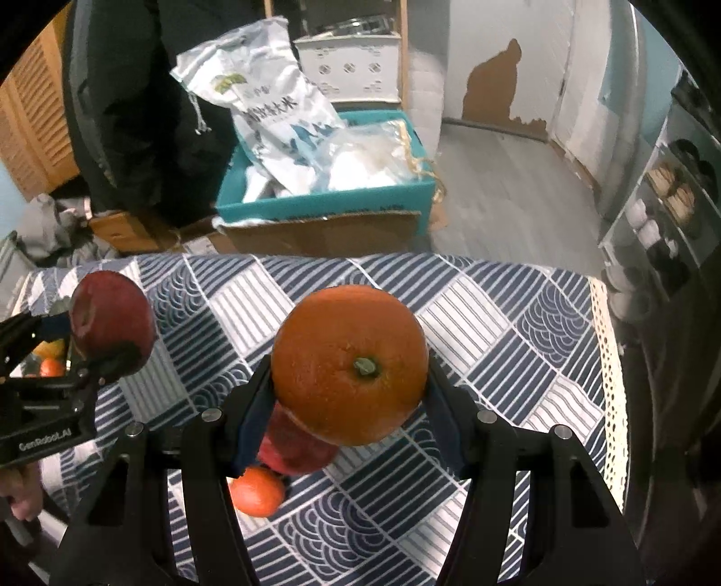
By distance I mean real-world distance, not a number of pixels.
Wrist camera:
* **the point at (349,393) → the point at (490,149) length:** 1.431 m
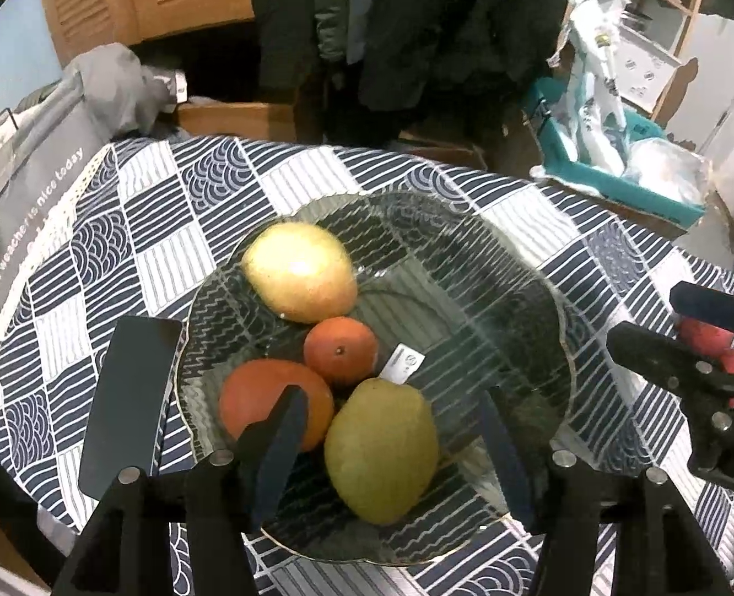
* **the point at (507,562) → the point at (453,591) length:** 0.040 m
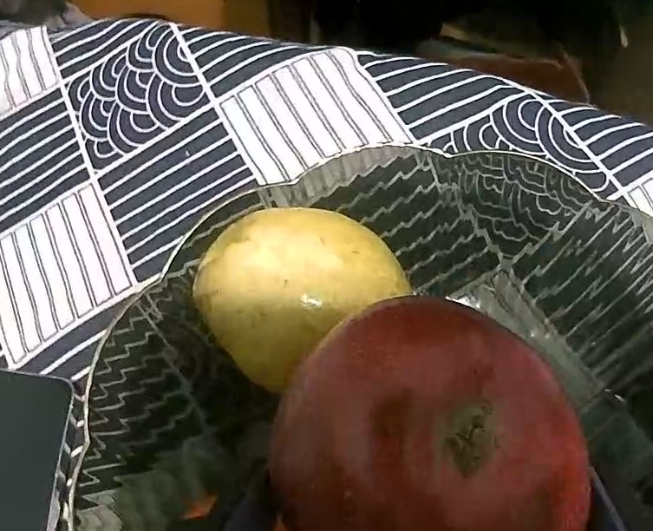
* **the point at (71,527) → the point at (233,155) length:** 0.179 m
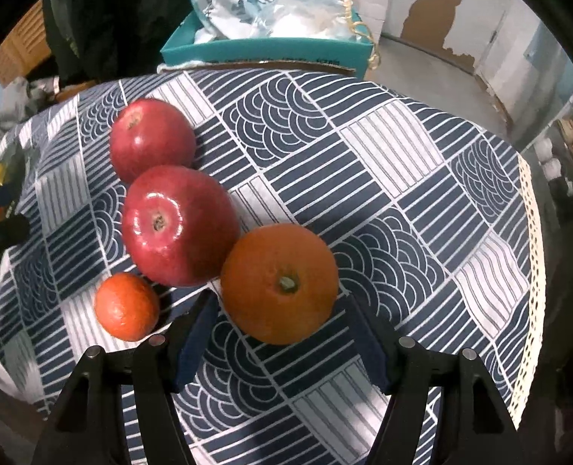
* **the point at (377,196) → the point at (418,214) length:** 0.037 m
